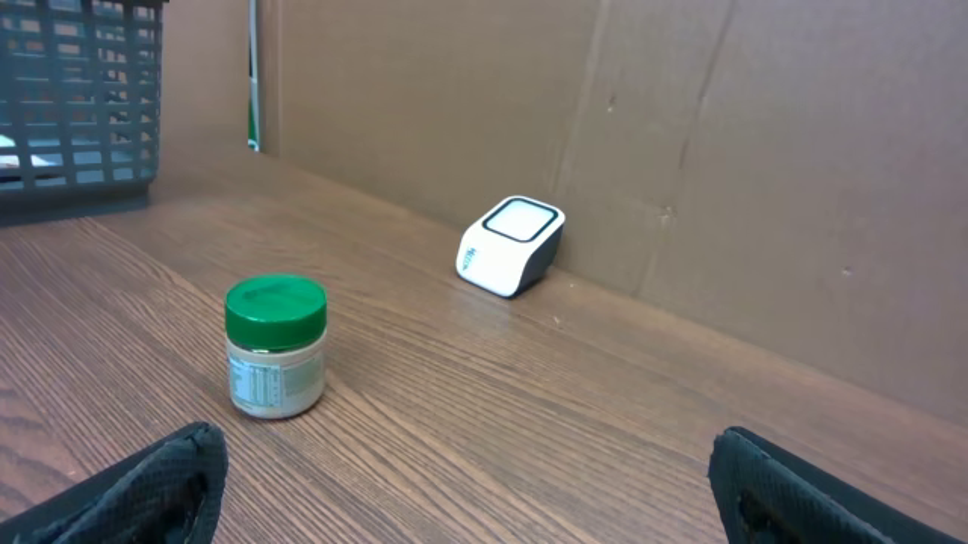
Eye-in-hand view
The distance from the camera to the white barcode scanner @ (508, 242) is 56.9 centimeters.
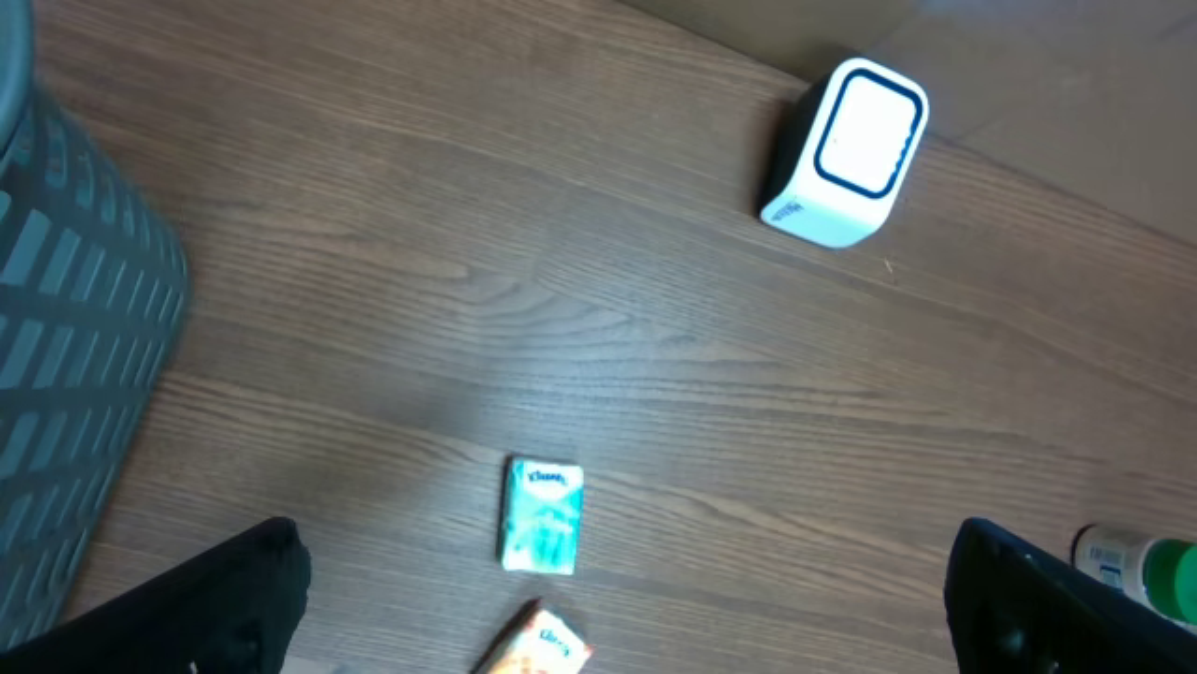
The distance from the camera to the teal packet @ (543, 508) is 41.8 centimeters.
